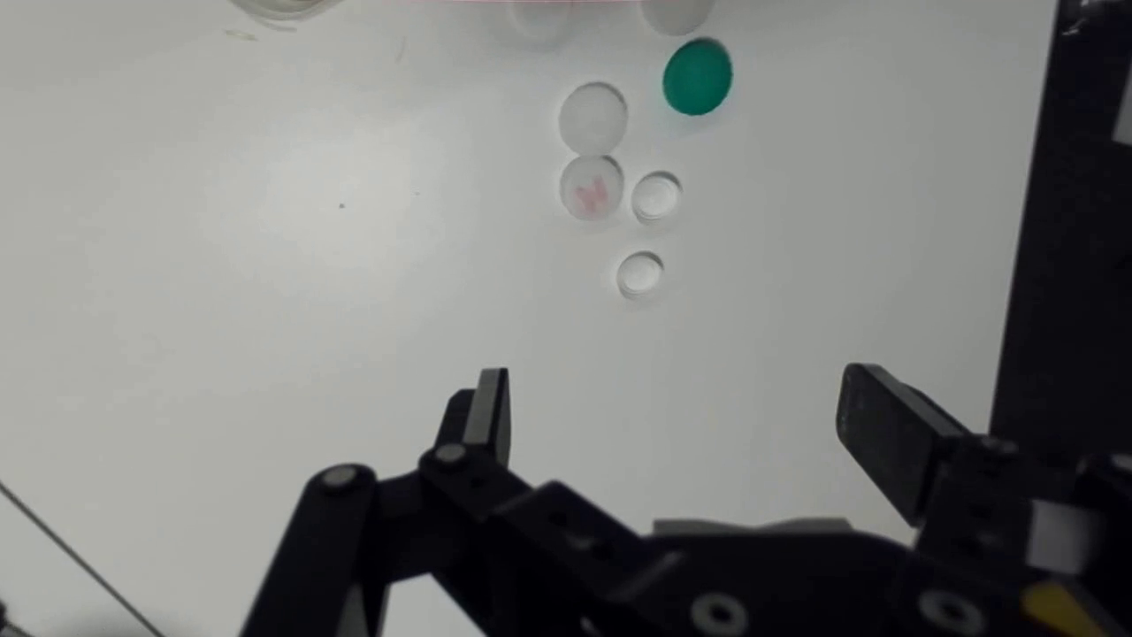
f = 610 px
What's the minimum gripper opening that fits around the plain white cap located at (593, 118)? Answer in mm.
About 42 millimeters, judging by the image.
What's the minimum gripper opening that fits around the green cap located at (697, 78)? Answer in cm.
That'd be about 4.1 centimeters.
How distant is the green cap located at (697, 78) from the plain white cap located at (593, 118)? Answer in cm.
About 6.4 centimeters, straight-line.
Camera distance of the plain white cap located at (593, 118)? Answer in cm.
36.0 centimeters, roughly.
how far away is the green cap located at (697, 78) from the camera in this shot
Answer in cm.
The camera is 35.3 centimeters from the green cap located at (697, 78).
